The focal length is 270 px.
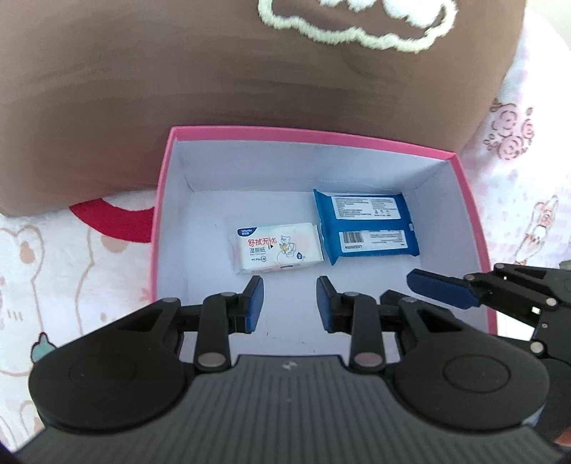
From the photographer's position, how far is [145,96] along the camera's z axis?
170 mm

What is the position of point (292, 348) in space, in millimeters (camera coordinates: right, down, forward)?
(4, 128, 248)

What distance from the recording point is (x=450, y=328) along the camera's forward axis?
0.232 ft

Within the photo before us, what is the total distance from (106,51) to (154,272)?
167 mm

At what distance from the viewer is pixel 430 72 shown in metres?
0.177

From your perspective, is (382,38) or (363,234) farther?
(363,234)

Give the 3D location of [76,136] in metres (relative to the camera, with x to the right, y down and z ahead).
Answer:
(-0.191, -0.077, 0.174)

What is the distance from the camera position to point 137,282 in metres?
0.240

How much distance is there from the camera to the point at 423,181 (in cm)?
29.5

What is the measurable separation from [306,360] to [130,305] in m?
0.242

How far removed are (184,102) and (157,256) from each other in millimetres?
118

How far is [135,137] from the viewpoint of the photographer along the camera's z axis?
19.8 centimetres

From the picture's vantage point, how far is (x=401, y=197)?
32.4 cm

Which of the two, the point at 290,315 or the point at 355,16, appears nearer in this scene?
the point at 355,16

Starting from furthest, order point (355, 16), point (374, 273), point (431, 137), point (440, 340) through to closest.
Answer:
point (374, 273)
point (431, 137)
point (355, 16)
point (440, 340)

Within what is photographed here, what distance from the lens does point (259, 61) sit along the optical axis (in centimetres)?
16.8

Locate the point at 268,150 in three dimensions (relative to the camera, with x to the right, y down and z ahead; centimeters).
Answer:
(-1.8, -6.3, 22.8)

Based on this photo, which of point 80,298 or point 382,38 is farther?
point 80,298

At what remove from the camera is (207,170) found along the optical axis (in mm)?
248

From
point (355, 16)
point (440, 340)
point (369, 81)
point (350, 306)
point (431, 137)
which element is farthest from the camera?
point (431, 137)

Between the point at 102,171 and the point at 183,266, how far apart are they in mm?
130

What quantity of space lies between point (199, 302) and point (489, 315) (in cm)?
28.9

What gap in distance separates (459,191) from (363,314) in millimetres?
234
